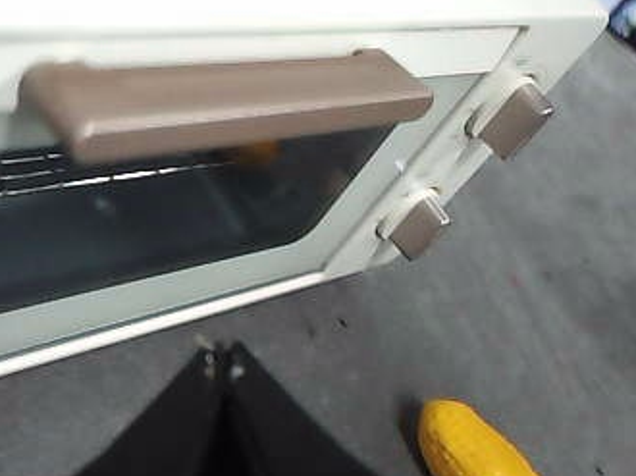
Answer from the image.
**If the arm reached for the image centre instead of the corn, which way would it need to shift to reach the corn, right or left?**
Right.

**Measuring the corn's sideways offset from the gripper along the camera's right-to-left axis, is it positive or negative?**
Negative.

